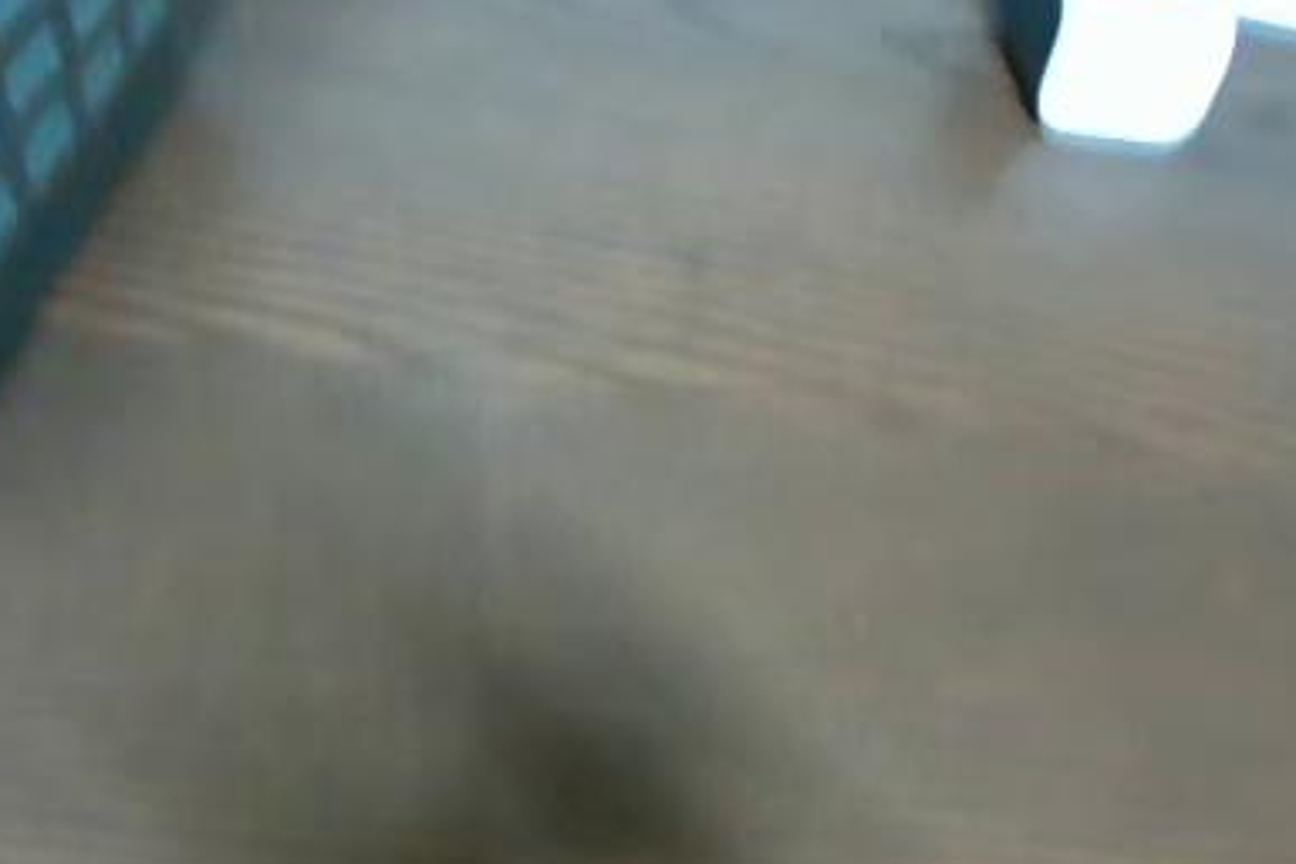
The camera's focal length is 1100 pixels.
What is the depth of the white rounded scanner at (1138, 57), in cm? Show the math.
Real span ~ 10.0 cm
Edge pixels: (1007, 57), (1230, 57)
Apparent span = 1230 - 1007 = 223 px
Distance from the camera = focal length * real span / apparent span = 1100 * 10.0 / 223 = 49.3 cm
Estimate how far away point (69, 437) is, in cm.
31.7
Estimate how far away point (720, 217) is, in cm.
43.2
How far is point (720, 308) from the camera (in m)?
0.405
